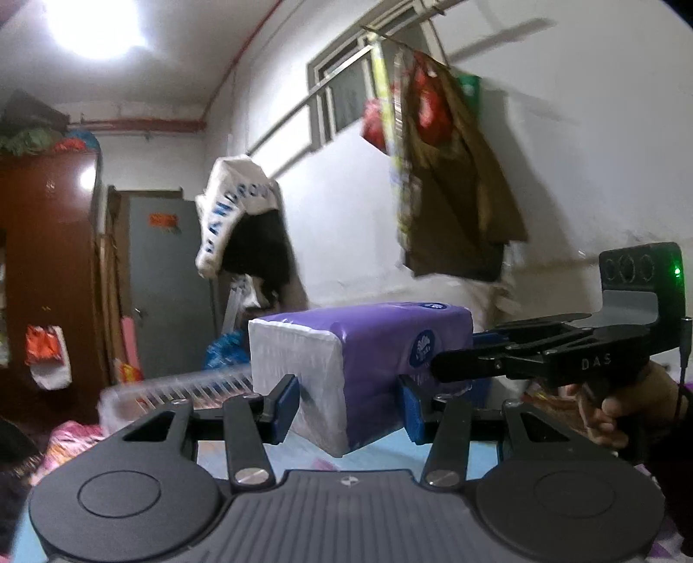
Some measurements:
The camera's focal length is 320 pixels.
nearer to lens (the spot at pixel (x=115, y=221) / the spot at pixel (x=442, y=351)): spot at pixel (x=442, y=351)
line length the spot at pixel (x=115, y=221) to the spot at pixel (x=534, y=157) (millimetres): 3051
spatial distance the spot at pixel (x=133, y=154) to the spot at pixel (x=442, y=351) (millimetres): 3400
measured depth of the spot at pixel (x=534, y=157) (millimetres): 658
distant one of the spot at pixel (x=133, y=154), the spot at pixel (x=498, y=355): spot at pixel (x=133, y=154)
the spot at pixel (x=480, y=243) range from camera (millimetres): 641
